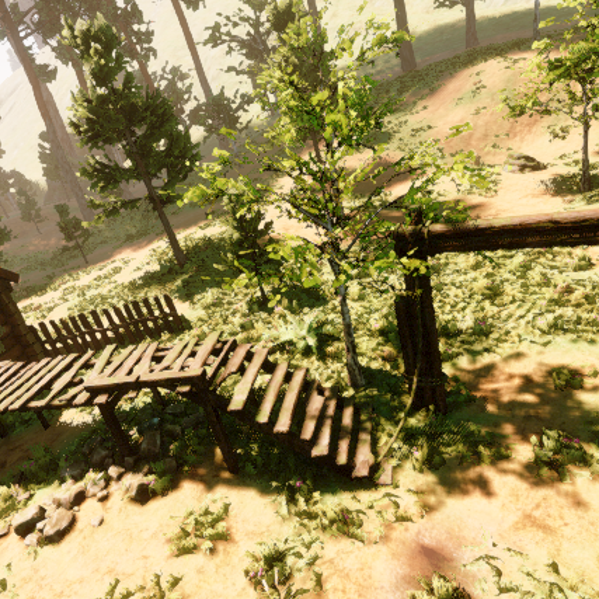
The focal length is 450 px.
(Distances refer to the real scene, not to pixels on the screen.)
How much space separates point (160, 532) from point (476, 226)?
646 cm

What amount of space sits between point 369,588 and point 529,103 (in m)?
15.2

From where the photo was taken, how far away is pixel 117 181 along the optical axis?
1535cm

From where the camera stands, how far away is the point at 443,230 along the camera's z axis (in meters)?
6.41

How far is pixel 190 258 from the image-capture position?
1816 cm

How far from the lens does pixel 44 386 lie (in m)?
8.29

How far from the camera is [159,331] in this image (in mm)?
13647

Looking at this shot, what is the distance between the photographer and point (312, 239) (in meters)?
17.7

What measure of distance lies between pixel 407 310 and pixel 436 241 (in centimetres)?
135

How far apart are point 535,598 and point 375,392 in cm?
404

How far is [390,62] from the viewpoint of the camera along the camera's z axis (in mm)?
41185

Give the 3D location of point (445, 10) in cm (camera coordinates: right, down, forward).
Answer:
(1461, -2940, 4912)

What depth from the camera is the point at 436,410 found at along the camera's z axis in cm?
805

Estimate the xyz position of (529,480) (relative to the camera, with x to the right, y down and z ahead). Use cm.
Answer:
(326, 261, 660)

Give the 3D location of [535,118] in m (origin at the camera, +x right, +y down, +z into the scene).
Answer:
(12.08, -9.30, 25.03)

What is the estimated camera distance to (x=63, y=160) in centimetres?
3290

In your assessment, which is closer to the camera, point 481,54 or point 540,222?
point 540,222

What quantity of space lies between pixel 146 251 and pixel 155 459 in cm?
1637

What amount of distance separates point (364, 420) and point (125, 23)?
112 ft

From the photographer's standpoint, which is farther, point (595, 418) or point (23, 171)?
point (23, 171)

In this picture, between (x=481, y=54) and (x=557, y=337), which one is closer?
(x=557, y=337)

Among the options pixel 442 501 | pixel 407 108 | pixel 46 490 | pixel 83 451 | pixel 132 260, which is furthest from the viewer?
pixel 407 108

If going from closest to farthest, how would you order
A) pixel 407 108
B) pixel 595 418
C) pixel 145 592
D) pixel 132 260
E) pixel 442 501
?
pixel 145 592, pixel 442 501, pixel 595 418, pixel 132 260, pixel 407 108
